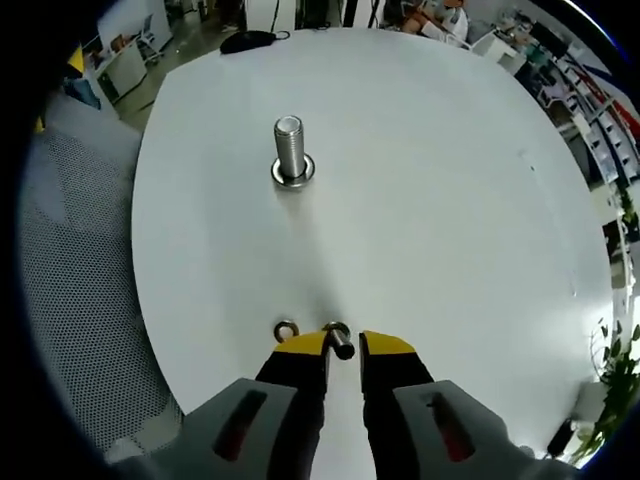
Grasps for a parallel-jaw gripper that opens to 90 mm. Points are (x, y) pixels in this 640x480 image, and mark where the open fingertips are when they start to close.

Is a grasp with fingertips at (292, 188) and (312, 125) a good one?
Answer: Yes

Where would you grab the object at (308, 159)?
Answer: [[264, 154], [319, 153]]

